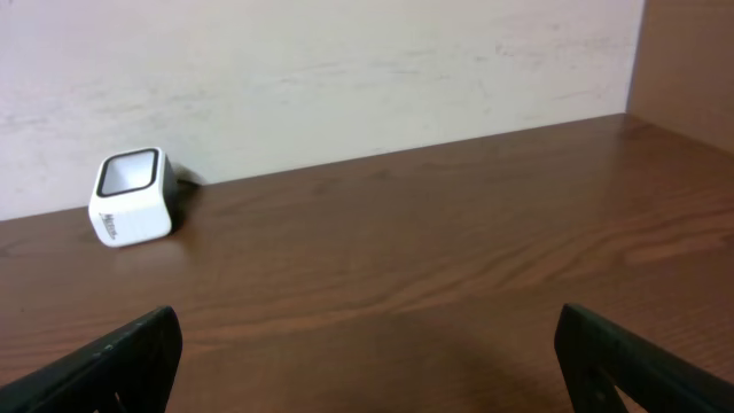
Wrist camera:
- Tell me if the spot at <30, 59> is farther away than the spot at <491, 302>. Write 1 for yes and 0 for no.
= 1
- what depth is the spot at <40, 73> at
(Unit: cm)
= 49.5
- Could you estimate how far the spot at <692, 177> is from the camera in cm?
= 46.0
